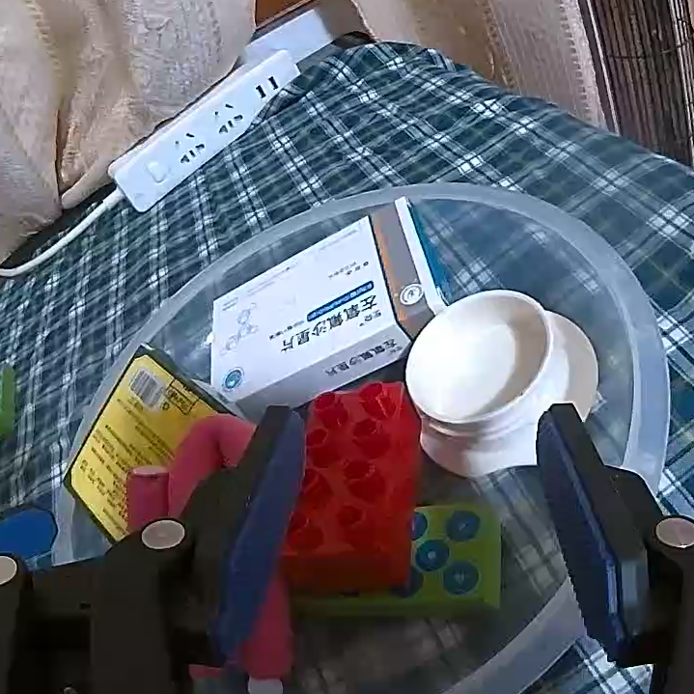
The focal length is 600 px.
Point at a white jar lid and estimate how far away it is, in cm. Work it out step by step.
Pixel: (489, 358)
Endpoints: (413, 401), (595, 356)
Apparent size = √((595 − 413)² + (401 − 356)²) = 187 px
Actual size ≈ 5.9 cm
Distance = focal length × actual size ÷ apparent size = 600 × 5.9 ÷ 187 = 18.9 cm
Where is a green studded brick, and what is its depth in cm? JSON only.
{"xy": [456, 561], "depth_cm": 14.4}
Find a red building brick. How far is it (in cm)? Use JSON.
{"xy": [359, 484], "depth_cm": 14.7}
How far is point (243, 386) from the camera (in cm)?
21.2
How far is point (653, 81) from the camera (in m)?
0.58
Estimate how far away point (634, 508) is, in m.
0.08
